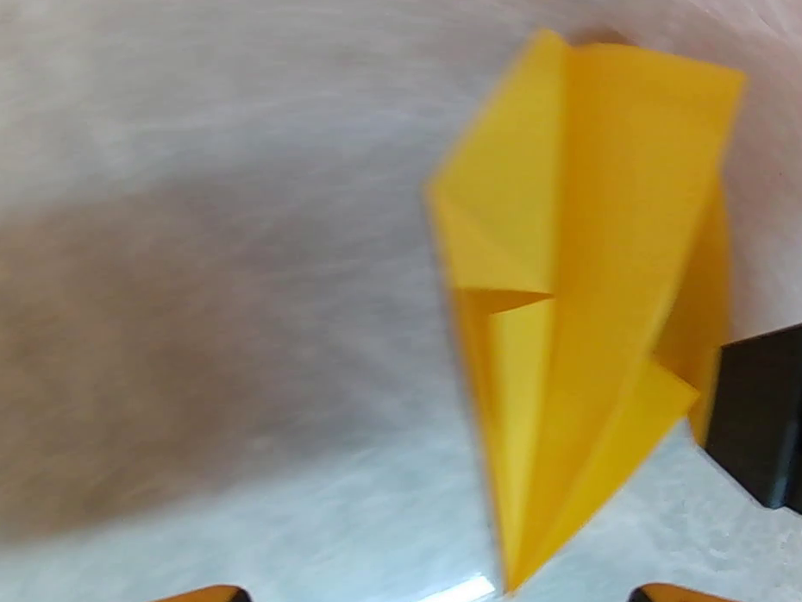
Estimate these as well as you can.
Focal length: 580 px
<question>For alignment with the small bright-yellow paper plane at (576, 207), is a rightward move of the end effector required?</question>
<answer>Yes.</answer>
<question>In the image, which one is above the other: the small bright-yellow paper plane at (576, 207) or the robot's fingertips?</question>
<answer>The small bright-yellow paper plane at (576, 207).</answer>
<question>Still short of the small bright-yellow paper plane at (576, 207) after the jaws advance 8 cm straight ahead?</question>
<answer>Yes.</answer>
